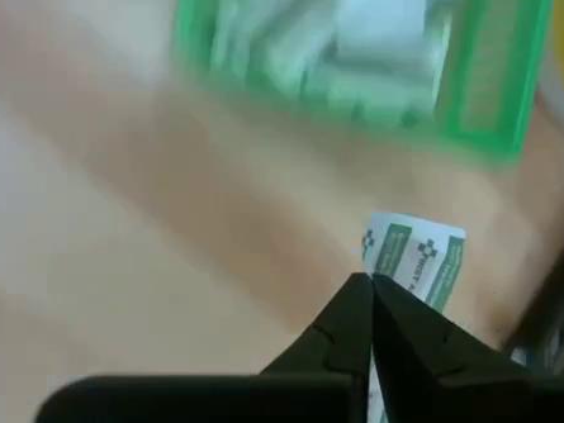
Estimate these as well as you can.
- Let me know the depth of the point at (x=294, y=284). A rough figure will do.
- 7 inches
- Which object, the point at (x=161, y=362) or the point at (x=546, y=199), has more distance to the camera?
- the point at (x=546, y=199)
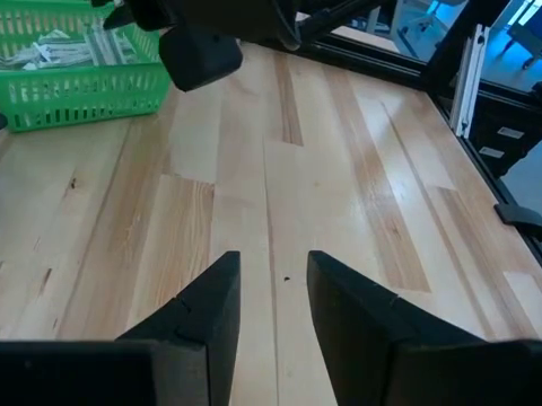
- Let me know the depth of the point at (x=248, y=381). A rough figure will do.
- 8 inches
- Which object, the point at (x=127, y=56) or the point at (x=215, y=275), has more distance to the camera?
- the point at (x=127, y=56)
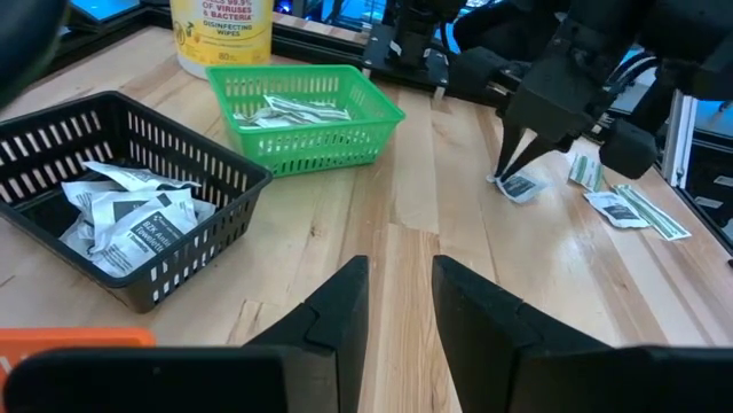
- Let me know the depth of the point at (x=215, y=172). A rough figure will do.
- 10 inches
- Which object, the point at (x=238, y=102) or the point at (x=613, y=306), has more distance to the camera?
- the point at (x=238, y=102)
